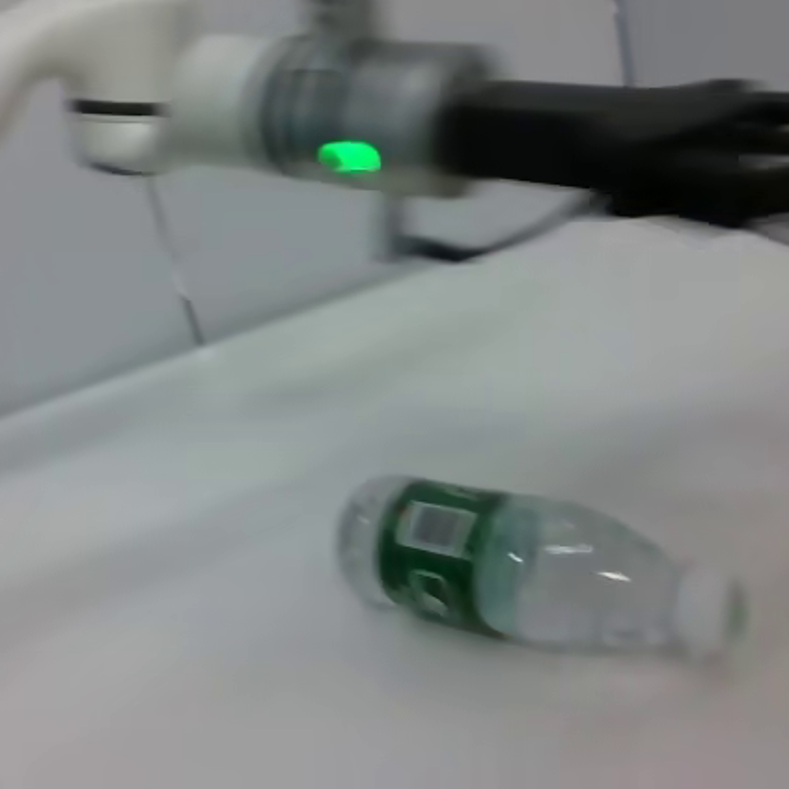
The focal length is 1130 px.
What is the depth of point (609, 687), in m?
0.456
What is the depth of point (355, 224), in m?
0.929
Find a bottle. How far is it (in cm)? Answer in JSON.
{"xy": [536, 567], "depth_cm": 46.7}
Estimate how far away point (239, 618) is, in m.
0.563
